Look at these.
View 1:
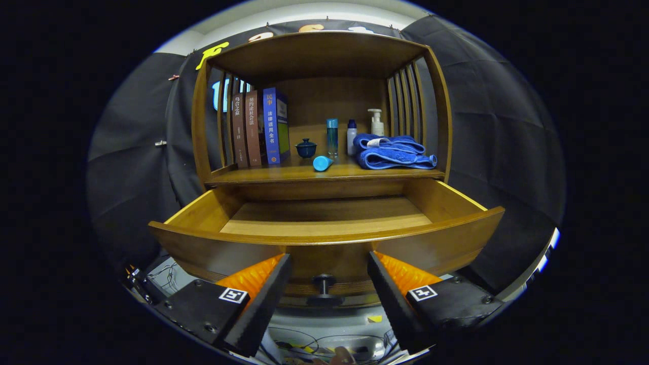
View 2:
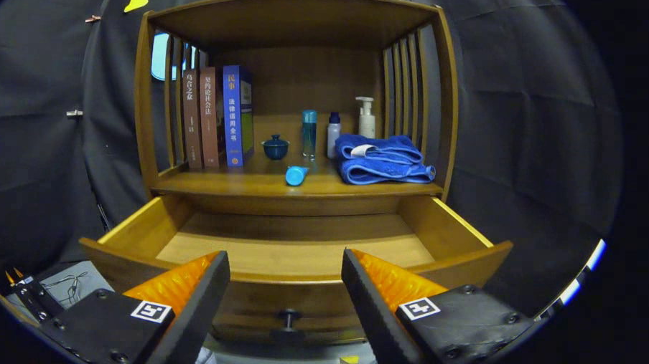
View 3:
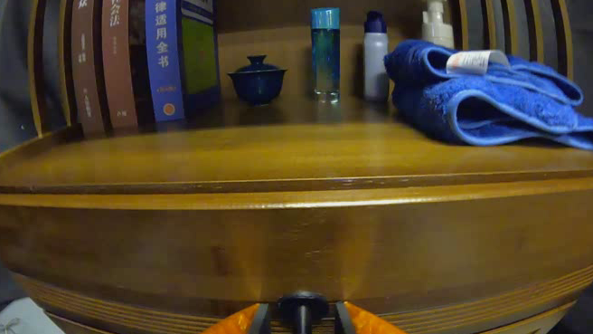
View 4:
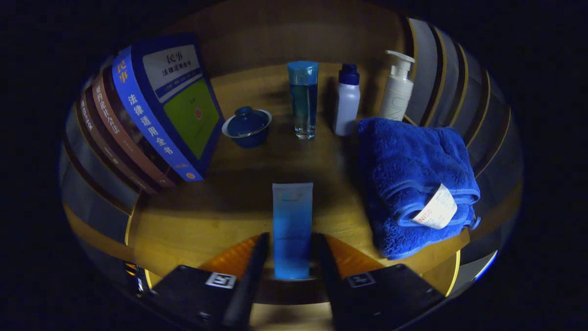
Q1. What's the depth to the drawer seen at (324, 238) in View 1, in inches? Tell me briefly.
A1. Close to 5.4 inches.

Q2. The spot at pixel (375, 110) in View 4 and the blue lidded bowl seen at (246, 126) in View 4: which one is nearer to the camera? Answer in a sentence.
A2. That's the blue lidded bowl seen at (246, 126) in View 4.

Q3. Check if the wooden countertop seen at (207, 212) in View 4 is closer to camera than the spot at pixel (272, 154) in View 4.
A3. Yep

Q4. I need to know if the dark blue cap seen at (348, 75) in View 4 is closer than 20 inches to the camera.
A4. Yep

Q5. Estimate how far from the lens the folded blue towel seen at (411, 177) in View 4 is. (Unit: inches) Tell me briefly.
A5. Somewhere near 4.2 inches.

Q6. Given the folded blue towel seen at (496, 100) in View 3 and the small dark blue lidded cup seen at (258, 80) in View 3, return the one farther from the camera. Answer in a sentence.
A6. That would be the small dark blue lidded cup.

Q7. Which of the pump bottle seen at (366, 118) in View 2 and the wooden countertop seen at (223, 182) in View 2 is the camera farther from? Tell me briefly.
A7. the pump bottle

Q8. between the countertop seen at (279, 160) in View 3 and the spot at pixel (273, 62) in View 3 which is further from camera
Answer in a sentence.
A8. The spot at pixel (273, 62) in View 3 is deeper.

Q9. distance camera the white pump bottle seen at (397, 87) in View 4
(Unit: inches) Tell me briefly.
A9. About 6.7 inches from the camera.

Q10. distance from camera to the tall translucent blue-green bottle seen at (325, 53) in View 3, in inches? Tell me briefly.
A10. 13.5 inches from the camera.

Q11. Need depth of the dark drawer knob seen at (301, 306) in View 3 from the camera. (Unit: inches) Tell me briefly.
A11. Close to 5.0 inches.

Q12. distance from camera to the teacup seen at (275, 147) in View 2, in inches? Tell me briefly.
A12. About 22.3 inches.

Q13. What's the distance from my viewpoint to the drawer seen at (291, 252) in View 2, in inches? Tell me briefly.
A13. Close to 15.3 inches.

